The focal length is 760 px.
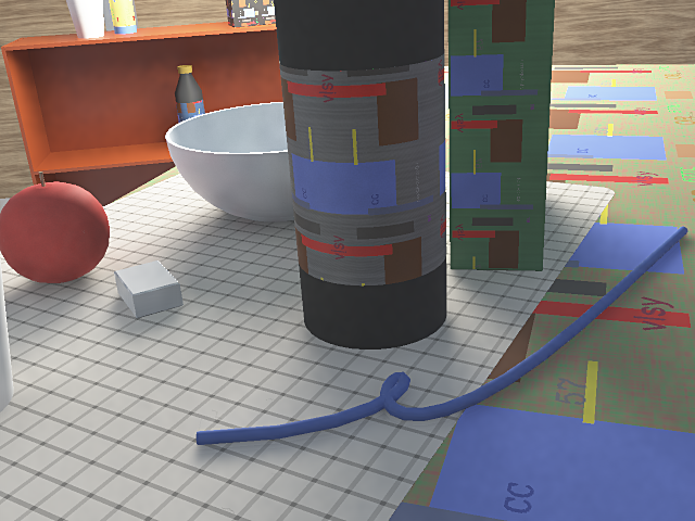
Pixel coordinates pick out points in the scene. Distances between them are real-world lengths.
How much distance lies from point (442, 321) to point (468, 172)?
10.4cm

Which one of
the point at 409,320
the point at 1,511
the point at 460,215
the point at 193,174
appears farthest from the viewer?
the point at 193,174

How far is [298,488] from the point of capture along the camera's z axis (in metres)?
0.324

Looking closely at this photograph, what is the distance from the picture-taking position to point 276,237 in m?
0.595

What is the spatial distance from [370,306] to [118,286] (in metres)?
0.188

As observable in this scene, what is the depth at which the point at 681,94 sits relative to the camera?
3.150 ft

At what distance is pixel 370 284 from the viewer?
0.411 meters

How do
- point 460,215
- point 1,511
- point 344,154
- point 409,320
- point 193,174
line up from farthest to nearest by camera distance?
point 193,174
point 460,215
point 409,320
point 344,154
point 1,511

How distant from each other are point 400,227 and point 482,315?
92 mm

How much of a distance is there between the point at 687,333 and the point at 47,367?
36.1cm

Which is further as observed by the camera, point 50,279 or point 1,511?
point 50,279

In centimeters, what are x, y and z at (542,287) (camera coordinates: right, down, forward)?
(12.5, 1.7, 48.7)

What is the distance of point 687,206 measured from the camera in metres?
0.601

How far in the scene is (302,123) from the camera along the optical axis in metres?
0.390

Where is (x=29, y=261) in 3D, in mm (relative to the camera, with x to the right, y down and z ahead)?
(-211, 0, 504)

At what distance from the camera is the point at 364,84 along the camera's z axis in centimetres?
36.8

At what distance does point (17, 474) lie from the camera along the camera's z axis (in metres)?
0.345

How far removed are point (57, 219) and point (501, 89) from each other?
29.9 centimetres

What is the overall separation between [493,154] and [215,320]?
0.204m

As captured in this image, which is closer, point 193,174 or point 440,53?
point 440,53

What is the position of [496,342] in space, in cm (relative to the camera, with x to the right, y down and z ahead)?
(8.4, 4.6, 42.6)

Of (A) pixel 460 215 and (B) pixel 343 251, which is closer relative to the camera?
(B) pixel 343 251

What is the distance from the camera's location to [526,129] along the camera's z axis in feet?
1.547
